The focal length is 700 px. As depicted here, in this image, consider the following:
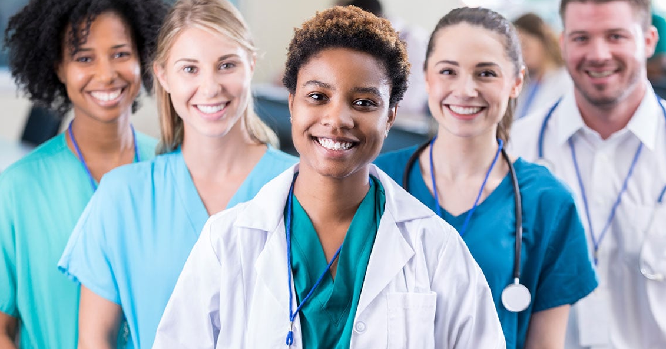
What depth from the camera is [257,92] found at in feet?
17.7

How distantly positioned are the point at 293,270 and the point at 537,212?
61cm

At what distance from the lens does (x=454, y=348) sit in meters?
1.31

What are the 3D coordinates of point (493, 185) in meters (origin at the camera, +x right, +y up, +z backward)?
(0.37, -0.03, -1.62)

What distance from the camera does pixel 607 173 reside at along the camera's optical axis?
2026mm

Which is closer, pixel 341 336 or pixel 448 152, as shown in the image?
pixel 341 336

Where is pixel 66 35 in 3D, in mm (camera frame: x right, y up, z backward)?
(-652, 341, -1720)

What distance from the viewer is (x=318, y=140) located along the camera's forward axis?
4.07ft

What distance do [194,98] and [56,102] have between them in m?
0.58

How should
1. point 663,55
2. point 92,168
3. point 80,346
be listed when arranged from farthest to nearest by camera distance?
point 663,55, point 92,168, point 80,346

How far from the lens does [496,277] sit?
150 cm

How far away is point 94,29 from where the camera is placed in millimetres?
1683

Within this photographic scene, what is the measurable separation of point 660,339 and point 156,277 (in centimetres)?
139

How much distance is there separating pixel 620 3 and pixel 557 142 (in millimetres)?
435

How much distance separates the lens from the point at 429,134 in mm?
2143

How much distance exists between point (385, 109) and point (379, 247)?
0.25 meters

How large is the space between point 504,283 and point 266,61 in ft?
3.11

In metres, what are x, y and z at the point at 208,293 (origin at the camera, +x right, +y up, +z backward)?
(-0.23, -0.22, -1.27)

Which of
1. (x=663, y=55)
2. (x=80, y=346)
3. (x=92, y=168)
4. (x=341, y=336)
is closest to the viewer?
(x=341, y=336)

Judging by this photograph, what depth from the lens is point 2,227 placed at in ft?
5.37

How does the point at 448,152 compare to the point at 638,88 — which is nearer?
the point at 448,152

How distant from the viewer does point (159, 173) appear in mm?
1627
